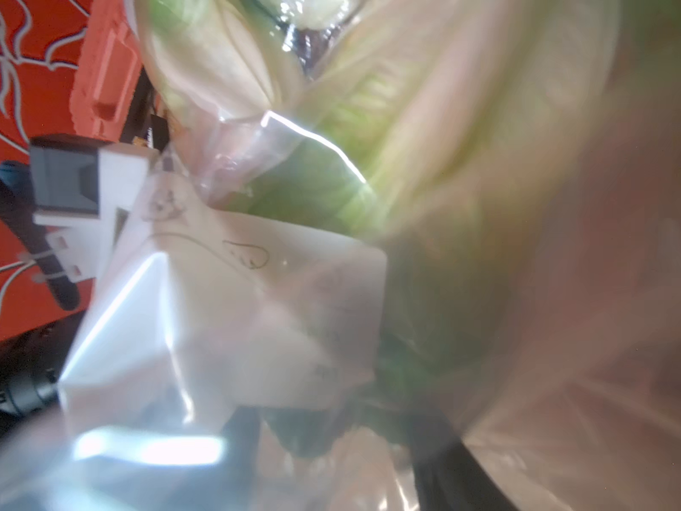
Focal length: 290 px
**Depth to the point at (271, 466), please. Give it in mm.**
Its depth is about 106 mm.

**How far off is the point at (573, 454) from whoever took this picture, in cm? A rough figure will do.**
Its depth is about 12 cm.

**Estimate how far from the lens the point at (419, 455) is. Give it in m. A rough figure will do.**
Somewhere near 0.08 m.

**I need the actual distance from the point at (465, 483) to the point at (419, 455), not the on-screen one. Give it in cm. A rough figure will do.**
It comes to 2 cm.

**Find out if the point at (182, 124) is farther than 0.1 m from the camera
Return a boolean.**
true

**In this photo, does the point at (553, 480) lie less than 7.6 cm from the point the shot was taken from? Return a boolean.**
false

